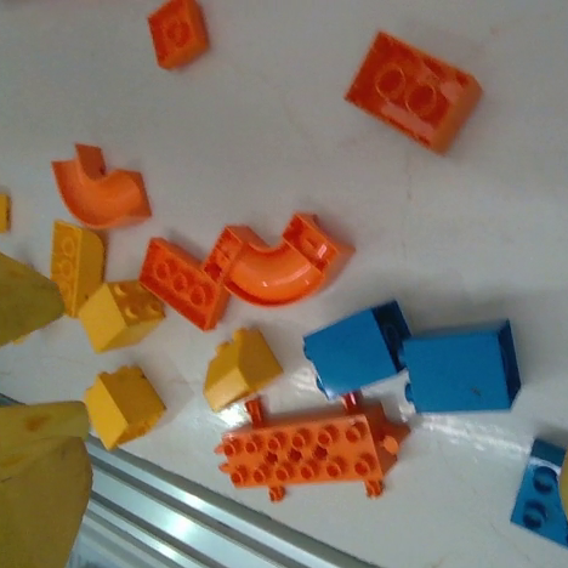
> To slide the small blue brick near (463,369) to the horizontal centre of the photo, which way should it move, left or right?
left
> To touch the small orange square near (177,24) and then the orange brick near (422,96), should the gripper travel to the left or right?
right
> Tapping the small blue brick near (463,369) on its right side as the camera sees it: will that move the small blue brick near (463,369) away from the orange arch near (104,200)?
no
> Suppose an object were set at the exact midpoint of the orange brick near (422,96) and the orange arch near (104,200). Would it show up left of the orange brick near (422,96) in the image?
yes
> If the photo were a map with north at the top, would the orange arch near (104,200) be north of the small blue brick near (463,369)?
yes
